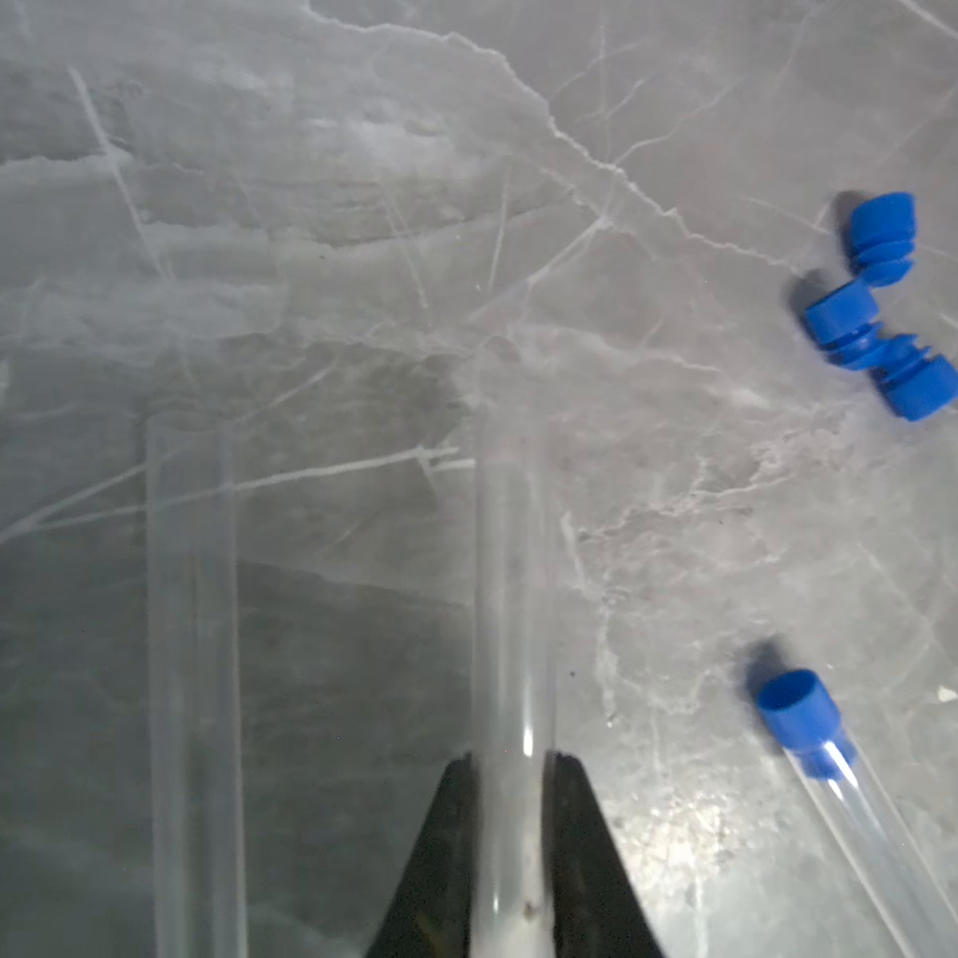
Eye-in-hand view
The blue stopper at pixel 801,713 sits 5 in from the camera.
